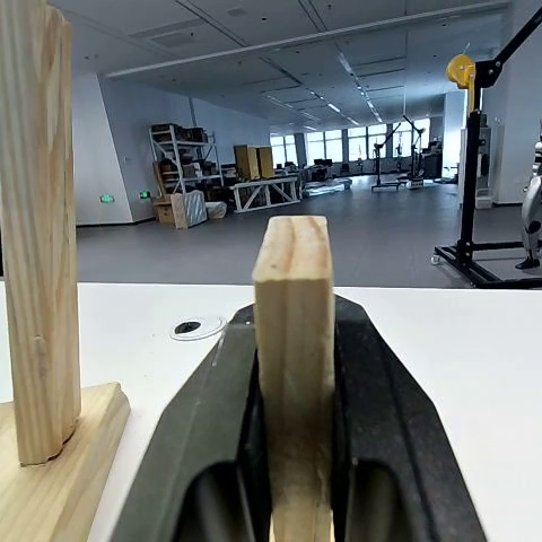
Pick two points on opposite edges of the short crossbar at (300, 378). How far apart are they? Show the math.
Real span ≈ 1.3 cm
Edge pixels: (259, 378), (333, 378)
Apparent span = 333 − 259 = 74 px
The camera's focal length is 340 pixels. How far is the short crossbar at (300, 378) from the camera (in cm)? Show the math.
Depth = focal length × real span / apparent span = 340 × 1.3 / 74 = 6.0 cm
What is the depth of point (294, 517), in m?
0.069
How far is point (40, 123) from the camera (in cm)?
13.7
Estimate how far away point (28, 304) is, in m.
0.145
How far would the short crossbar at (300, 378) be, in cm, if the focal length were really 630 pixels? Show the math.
Depth = focal length × real span / apparent span = 630 × 1.3 / 74 = 11.1 cm
